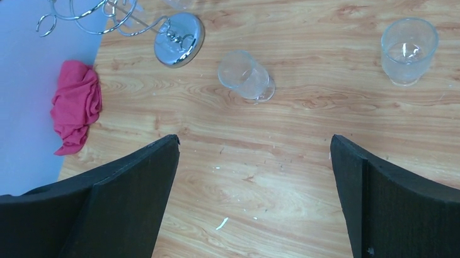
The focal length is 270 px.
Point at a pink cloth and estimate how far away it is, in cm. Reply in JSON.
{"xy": [77, 100], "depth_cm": 73.8}
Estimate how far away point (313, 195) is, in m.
0.462
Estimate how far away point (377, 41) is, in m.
0.484
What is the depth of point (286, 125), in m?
0.515
